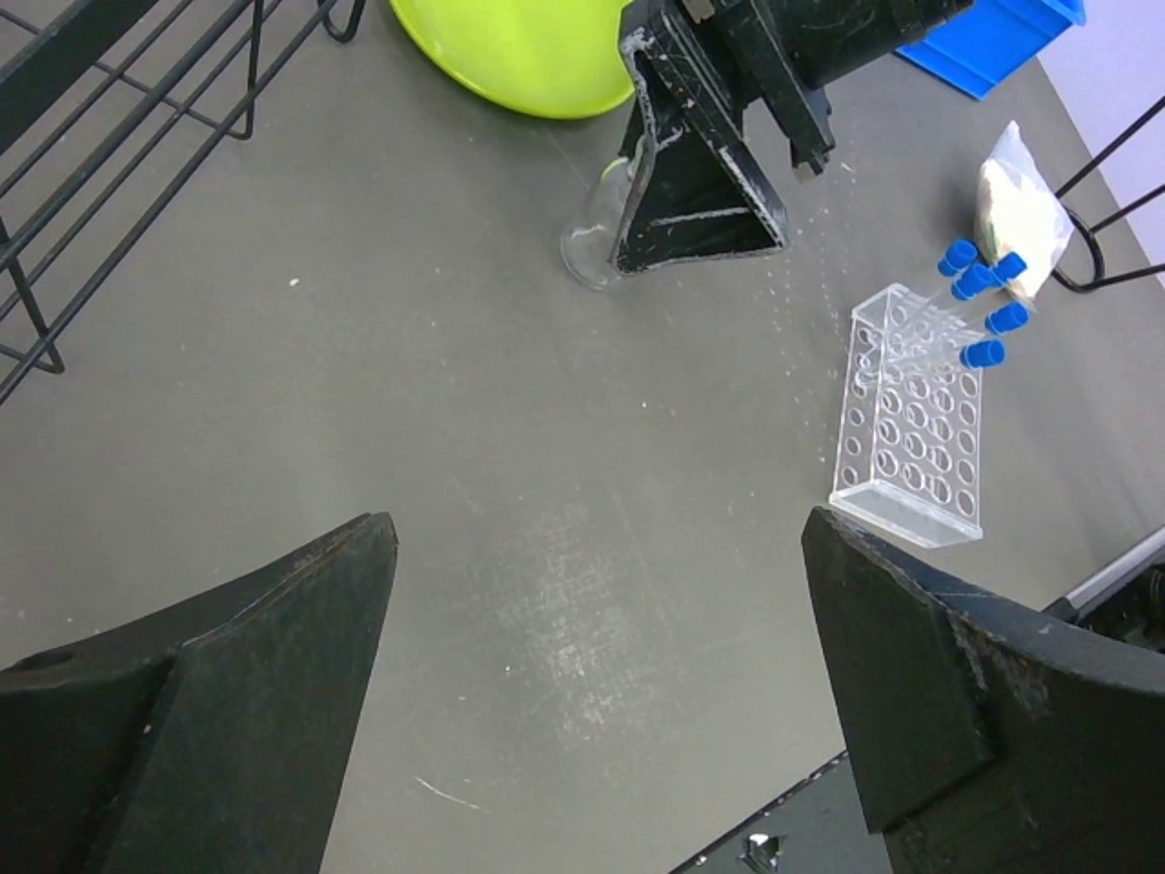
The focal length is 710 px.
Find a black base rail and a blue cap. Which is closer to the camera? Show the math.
Black base rail: at (1085, 228), depth ≈ 58.8 cm
Blue cap: at (960, 255), depth ≈ 35.5 cm
Depths: 35.5 < 58.8
Closer to the camera: blue cap
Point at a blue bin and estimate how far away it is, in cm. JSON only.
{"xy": [976, 50], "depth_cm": 54.0}
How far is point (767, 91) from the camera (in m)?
0.237
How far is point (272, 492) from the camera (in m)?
0.272
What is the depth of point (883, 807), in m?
0.107
